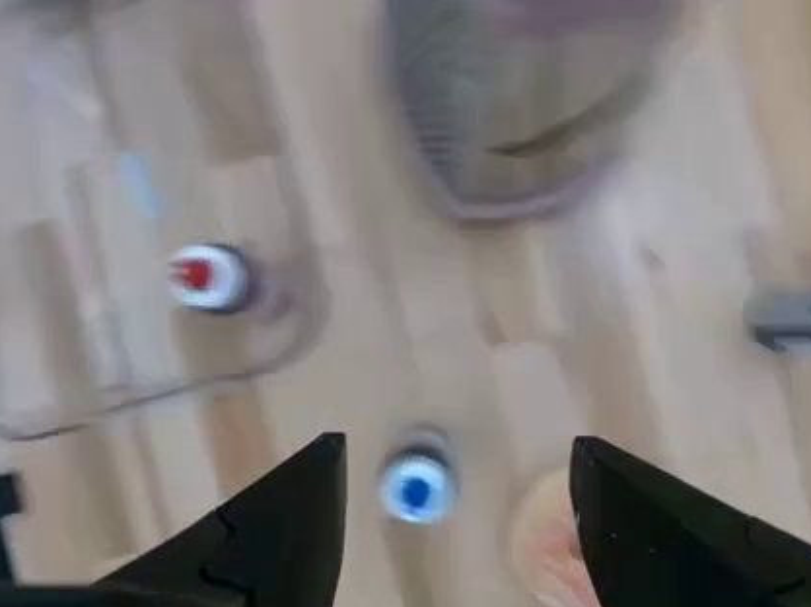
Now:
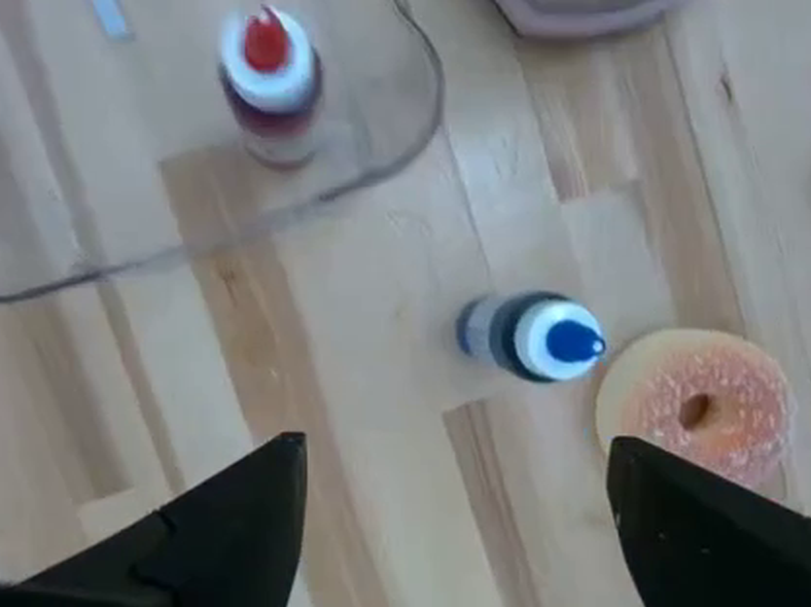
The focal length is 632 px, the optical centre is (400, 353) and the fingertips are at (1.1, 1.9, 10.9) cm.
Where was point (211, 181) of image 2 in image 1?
[208, 328]
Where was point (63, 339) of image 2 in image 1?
[102, 450]
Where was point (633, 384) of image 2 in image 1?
[533, 517]
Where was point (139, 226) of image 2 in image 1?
[155, 361]
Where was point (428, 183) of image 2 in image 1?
[379, 331]
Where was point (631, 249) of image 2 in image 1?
[553, 393]
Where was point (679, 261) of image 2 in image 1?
[601, 406]
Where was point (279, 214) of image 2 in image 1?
[256, 357]
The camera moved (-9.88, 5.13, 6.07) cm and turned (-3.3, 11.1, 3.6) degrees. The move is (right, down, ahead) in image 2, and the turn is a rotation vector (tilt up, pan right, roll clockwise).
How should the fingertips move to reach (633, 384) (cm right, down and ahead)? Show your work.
Same point in image 1: (533, 517)
Lens distortion: small
With the camera's turn undone = (533, 517) rotated by (3.3, -11.1, -3.6) degrees = (416, 471)
Disparity in x = 416 - 633 = -217 px
Pixels from centre = 416 - 400 = 16 px
Depth = (focal length · move right - pixels from centre · move ahead) / disparity = (632 · (-9.88) - 16 · 6.07) / (-217) = (-6244.16 - 97.12) / (-217) = -6341.28 / (-217) = 29.2 cm
Right of the camera = (x - centre x) · depth / focal length = (633 - 400) · 29.2 / 632 = 10.8 cm
Down from the camera = (y - centre y) · depth / focal length = (384 - 353) · 29.2 / 632 = 1.4 cm
From the fingertips = (right, down, depth) - fingertips = (10.8, 1.4, 29.2) - (1.1, 1.9, 10.9) = (9.7, -0.5, 18.3) cm
Would the fingertips close on that exact spot? no
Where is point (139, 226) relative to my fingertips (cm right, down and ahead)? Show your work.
Same point in image 1: (155, 361)
Lens distortion: small
With the camera's turn undone = (155, 361) rotated by (3.3, -11.1, -3.6) degrees = (1, 345)
Disparity in x = 1 - 139 = -138 px
Pixels from centre = 1 - 400 = -399 px
Depth = (focal length · move right - pixels from centre · move ahead) / disparity = (632 · (-9.88) - (-399) · 6.07) / (-138) = (-6244.16 - (-2421.93)) / (-138) = -3822.23 / (-138) = 27.7 cm
Right of the camera = (x - centre x) · depth / focal length = (139 - 400) · 27.7 / 632 = -11.4 cm
Down from the camera = (y - centre y) · depth / focal length = (226 - 353) · 27.7 / 632 = -5.6 cm
From the fingertips = (right, down, depth) - fingertips = (-11.4, -5.6, 27.7) - (1.1, 1.9, 10.9) = (-12.5, -7.5, 16.8) cm
Would the fingertips close on that exact spot? no
